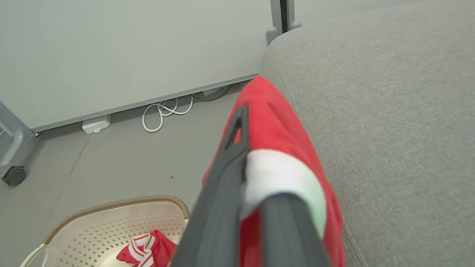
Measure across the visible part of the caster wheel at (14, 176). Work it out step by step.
Real span ≈ 6.7 cm
Edges: (8, 184), (22, 166)
Apparent span = √((22 − 8)² + (184 − 166)²) = 23 px
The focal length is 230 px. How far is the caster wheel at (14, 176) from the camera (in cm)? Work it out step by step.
Distance from the camera = focal length × real span ÷ apparent span = 230 × 6.7 ÷ 23 = 67.0 cm
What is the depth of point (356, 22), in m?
0.43
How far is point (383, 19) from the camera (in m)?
0.42
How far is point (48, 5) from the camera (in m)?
0.59
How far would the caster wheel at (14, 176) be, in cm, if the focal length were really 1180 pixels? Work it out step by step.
Distance from the camera = focal length × real span ÷ apparent span = 1180 × 6.7 ÷ 23 = 343.7 cm
